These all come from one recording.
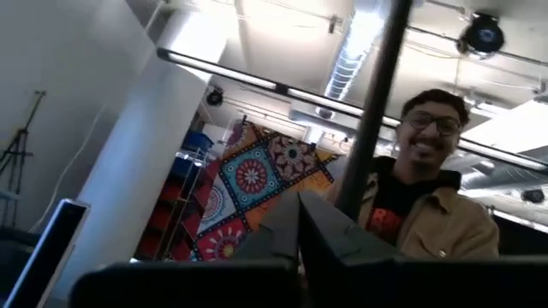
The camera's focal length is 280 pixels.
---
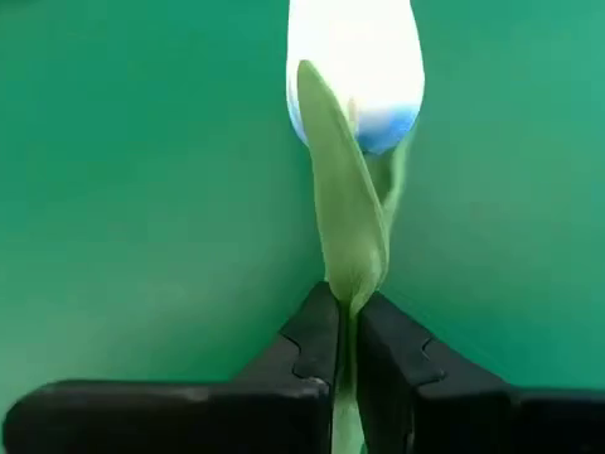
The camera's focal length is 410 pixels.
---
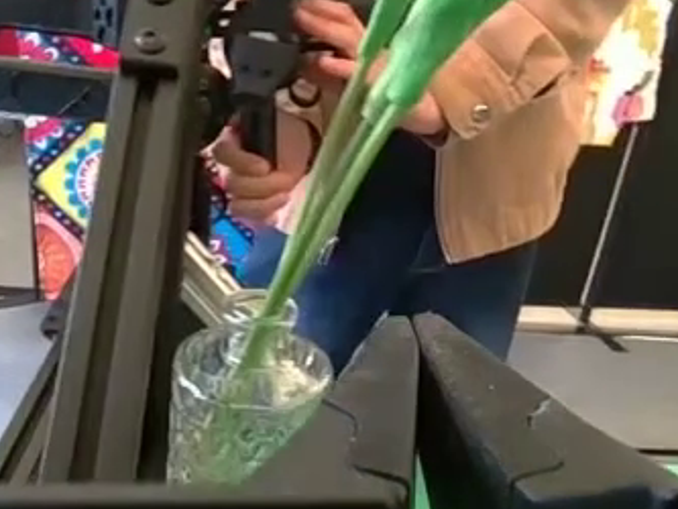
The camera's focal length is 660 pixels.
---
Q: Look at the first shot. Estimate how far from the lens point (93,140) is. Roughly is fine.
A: Around 10 feet.
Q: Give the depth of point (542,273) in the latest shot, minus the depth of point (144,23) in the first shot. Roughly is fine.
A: -3 feet.
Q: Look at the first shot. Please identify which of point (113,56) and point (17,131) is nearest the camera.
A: Point (17,131).
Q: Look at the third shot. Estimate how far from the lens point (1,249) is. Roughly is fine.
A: Around 8 feet.
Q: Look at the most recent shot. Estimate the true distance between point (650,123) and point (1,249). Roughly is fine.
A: Around 7 feet.
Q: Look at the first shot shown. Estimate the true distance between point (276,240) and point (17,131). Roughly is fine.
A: Around 11 feet.
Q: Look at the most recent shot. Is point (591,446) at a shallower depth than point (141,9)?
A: Yes.
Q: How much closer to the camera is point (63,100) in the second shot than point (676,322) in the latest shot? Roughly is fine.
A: 8 feet.
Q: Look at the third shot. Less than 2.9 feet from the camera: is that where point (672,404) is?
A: No.
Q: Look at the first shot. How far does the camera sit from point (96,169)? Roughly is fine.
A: Around 9 feet.
